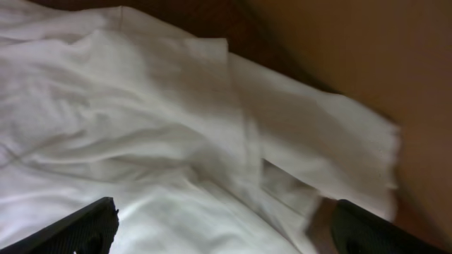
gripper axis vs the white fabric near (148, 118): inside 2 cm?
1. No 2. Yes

1. No

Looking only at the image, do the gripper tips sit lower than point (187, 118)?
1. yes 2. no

1. yes

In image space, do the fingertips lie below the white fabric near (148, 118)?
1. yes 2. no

1. yes

